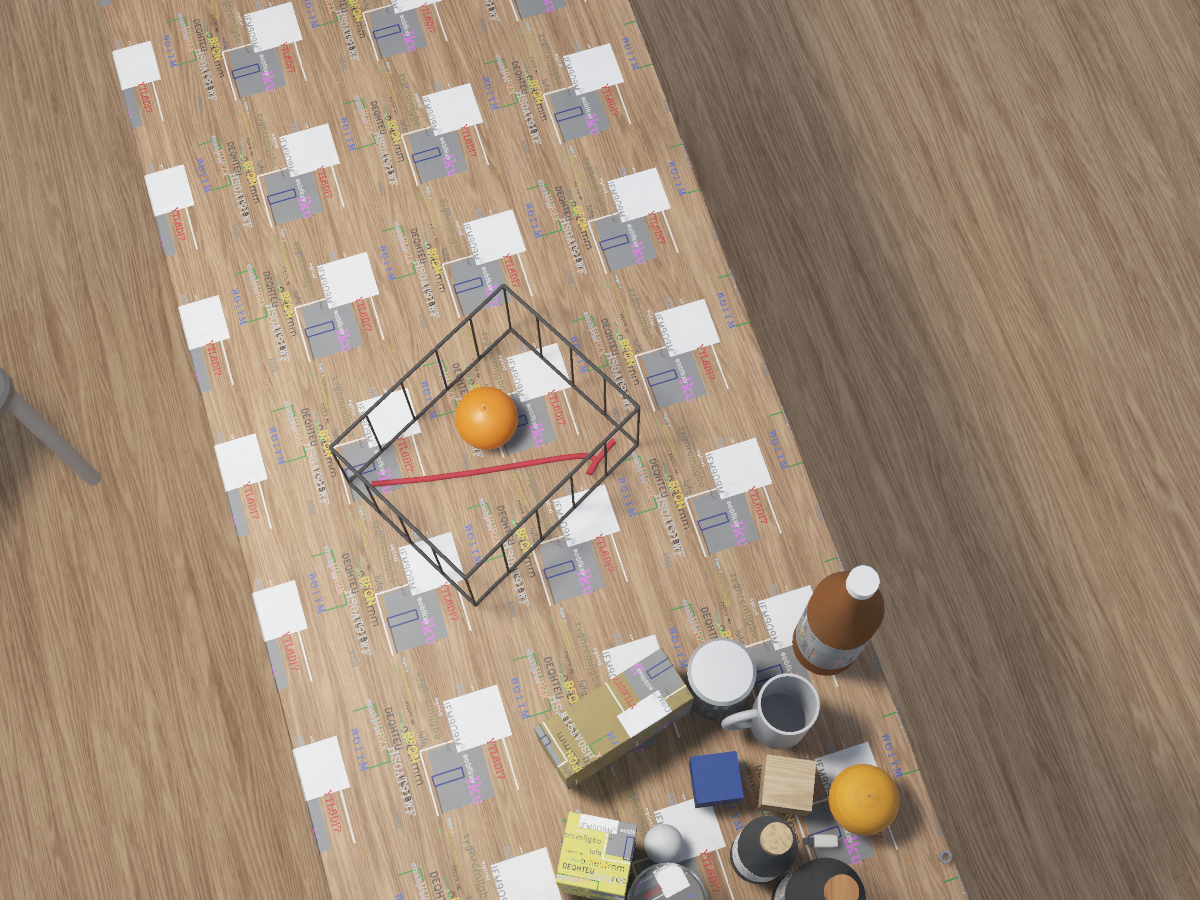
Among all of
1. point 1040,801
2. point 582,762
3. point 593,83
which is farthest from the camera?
point 1040,801

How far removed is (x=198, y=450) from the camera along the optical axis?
283.0 cm

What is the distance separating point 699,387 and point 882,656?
0.937 m

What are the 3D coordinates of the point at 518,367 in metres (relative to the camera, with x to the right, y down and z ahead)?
(-0.098, -0.100, 1.956)

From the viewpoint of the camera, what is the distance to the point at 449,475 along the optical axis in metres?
1.908

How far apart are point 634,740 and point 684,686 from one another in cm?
8.4

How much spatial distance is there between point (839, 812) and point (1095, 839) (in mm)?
1054

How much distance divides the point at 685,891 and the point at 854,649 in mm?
305

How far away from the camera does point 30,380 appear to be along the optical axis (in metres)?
2.874

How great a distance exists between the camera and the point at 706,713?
5.854ft

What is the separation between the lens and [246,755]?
8.742 feet

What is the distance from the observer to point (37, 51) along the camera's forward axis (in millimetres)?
3083

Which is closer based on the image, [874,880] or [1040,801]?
[874,880]

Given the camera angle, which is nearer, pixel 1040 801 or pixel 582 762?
pixel 582 762

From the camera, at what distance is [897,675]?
8.844ft

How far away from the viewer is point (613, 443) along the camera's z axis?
1919 mm

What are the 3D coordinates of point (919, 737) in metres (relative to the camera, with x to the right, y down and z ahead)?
(0.525, 0.472, 2.664)
